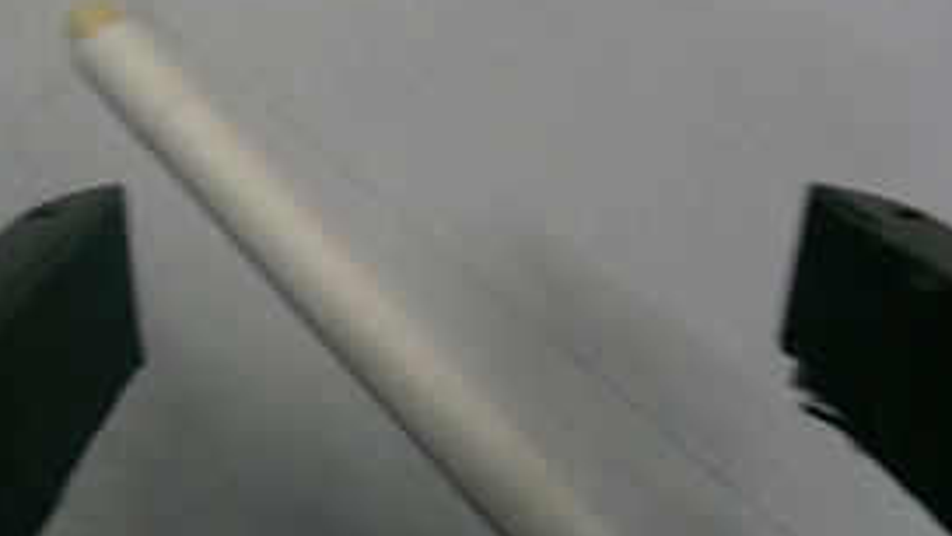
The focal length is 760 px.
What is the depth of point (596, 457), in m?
0.136
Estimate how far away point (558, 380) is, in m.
0.139
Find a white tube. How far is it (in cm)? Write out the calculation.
Pixel: (421, 387)
Opposite edges: (325, 338), (379, 288)
Span in the image = √((379 - 325)² + (338 - 288)²) = 74 px
True span ≈ 1.4 cm
Depth = focal length · true span / span in the image = 760 · 1.4 / 74 = 14.4 cm
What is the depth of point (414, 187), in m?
0.148
